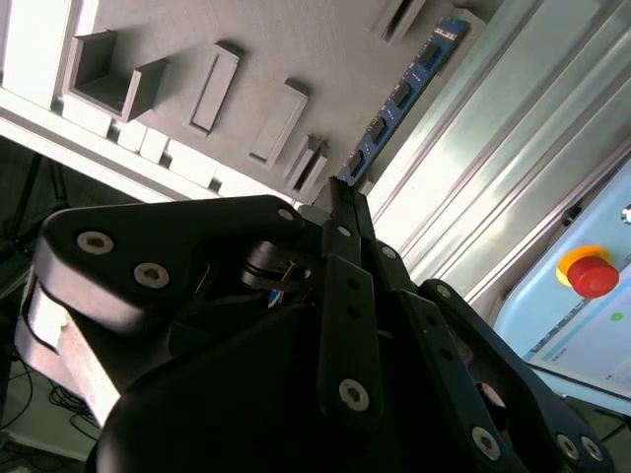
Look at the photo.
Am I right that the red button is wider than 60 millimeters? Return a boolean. False
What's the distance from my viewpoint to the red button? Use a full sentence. The red button sits 264 millimeters from the camera.
